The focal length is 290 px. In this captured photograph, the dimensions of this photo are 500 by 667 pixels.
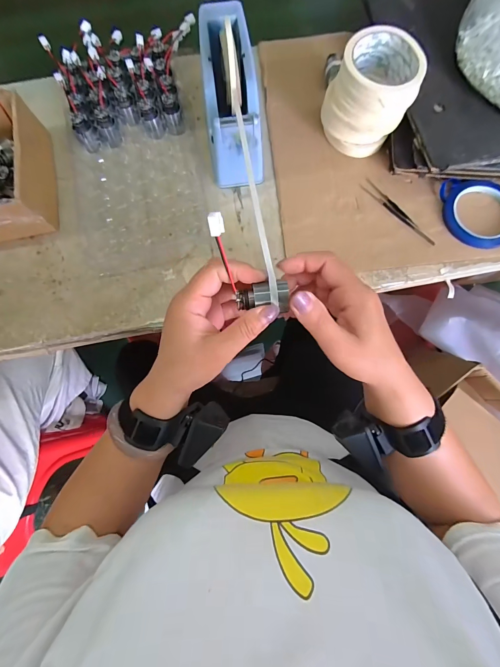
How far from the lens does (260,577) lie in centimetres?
18.2

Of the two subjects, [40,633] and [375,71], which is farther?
[375,71]

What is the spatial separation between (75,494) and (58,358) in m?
0.451

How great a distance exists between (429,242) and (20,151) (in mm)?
545

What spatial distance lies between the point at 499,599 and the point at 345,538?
107mm

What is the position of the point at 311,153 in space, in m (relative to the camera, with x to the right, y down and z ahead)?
(0.092, -0.269, 0.433)

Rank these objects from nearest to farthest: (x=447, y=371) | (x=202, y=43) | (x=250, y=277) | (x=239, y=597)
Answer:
(x=239, y=597), (x=250, y=277), (x=202, y=43), (x=447, y=371)

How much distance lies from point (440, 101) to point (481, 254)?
21.2cm

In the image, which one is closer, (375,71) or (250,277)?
(250,277)

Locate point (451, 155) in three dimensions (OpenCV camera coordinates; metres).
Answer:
(0.260, -0.229, 0.373)

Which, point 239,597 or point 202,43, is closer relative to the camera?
point 239,597

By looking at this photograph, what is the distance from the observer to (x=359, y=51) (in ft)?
1.176

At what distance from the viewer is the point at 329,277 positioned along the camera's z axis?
0.233 meters

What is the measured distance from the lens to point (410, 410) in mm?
251

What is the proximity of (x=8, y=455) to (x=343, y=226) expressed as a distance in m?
0.694

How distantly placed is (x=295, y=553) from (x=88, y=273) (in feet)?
1.311

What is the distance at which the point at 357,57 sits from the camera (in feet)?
1.199

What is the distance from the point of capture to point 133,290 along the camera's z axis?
394 mm

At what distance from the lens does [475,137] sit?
0.378m

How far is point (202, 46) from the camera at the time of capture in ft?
1.218

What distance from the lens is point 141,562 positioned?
19.4cm

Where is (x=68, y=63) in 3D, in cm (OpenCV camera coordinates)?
(-25.9, -38.5, 41.2)

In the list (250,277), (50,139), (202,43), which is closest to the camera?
(250,277)
